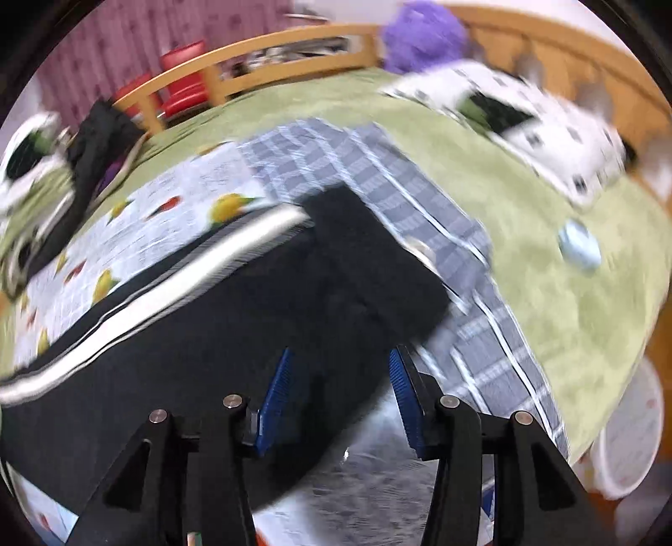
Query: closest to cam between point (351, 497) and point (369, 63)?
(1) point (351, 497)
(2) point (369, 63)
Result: 1
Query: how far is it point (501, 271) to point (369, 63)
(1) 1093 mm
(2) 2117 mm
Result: 1
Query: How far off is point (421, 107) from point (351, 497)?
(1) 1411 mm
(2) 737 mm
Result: 2
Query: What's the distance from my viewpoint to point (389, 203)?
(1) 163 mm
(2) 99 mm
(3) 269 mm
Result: 3
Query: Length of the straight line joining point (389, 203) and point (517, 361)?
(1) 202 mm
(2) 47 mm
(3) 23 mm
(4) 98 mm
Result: 1
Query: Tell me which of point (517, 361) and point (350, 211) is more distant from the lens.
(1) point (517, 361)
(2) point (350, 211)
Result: 2
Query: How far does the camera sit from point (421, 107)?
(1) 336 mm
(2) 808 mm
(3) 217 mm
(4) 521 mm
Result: 4
